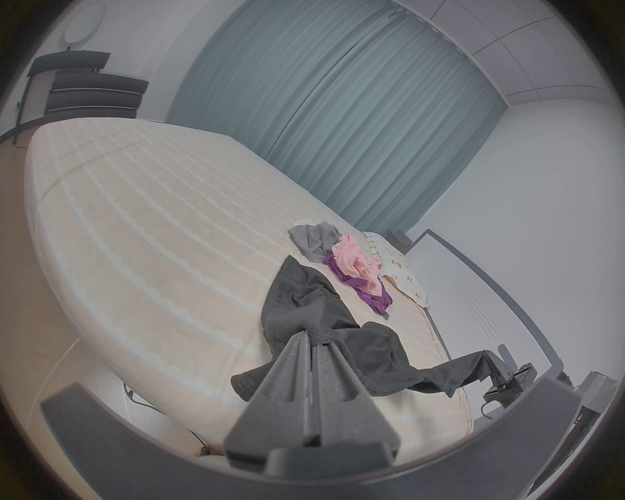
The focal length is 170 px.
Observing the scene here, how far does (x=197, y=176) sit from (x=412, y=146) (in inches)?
71.13

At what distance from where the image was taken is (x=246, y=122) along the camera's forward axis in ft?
4.727

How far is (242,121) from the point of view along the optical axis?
4.717ft

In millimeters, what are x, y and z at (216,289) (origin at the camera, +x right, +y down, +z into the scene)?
(-164, 69, 265)

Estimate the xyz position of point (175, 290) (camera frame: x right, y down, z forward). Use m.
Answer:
(-0.210, 0.063, 0.212)

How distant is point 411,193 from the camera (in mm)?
1560

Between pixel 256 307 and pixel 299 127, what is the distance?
1.722 meters

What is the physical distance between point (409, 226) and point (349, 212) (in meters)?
0.707

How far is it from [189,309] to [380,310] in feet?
1.831

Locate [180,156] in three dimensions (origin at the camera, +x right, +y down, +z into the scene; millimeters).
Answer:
(-493, -352, 485)

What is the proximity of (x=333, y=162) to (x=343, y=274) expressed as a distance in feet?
4.426

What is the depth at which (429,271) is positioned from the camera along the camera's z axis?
43.18 inches

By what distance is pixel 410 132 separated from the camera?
1296 millimetres

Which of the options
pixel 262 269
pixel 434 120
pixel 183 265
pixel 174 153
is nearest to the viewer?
pixel 183 265

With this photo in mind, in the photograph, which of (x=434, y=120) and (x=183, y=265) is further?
(x=434, y=120)

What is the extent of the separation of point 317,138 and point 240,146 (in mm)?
730

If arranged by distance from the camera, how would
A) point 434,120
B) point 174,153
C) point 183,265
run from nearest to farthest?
point 183,265 < point 174,153 < point 434,120

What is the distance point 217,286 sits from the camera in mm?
270

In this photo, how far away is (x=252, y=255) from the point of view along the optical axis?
0.387 meters

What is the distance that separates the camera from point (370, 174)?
5.055 ft

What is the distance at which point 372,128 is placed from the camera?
133.9 centimetres

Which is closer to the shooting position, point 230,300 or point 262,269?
point 230,300

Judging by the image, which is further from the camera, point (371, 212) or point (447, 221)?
point (371, 212)
